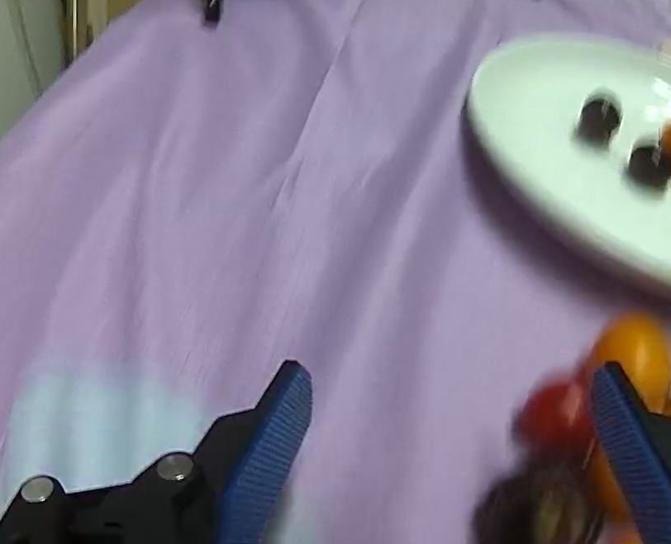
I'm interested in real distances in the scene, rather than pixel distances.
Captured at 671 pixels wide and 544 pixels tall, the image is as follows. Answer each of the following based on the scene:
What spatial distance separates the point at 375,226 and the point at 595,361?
0.383ft

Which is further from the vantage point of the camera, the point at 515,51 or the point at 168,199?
the point at 515,51

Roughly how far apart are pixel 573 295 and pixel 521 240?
0.039 meters

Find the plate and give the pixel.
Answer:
(615, 241)

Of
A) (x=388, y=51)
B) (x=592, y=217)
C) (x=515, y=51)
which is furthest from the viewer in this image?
(x=388, y=51)

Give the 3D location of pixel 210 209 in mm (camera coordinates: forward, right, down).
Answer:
(255, -65, -31)

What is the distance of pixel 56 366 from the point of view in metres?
0.189

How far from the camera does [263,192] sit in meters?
0.262

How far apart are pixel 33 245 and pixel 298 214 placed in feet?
0.486

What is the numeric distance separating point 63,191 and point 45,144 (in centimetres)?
6.3

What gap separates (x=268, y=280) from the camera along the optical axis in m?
0.224

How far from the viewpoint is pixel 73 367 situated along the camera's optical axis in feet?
0.626

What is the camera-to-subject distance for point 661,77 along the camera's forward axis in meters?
0.319

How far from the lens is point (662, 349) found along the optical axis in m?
0.163

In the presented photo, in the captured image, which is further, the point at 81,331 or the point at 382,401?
the point at 81,331

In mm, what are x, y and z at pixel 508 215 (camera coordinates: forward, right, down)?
(249, 88, -29)

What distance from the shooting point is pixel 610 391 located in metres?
0.098

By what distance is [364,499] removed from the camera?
15.9 centimetres
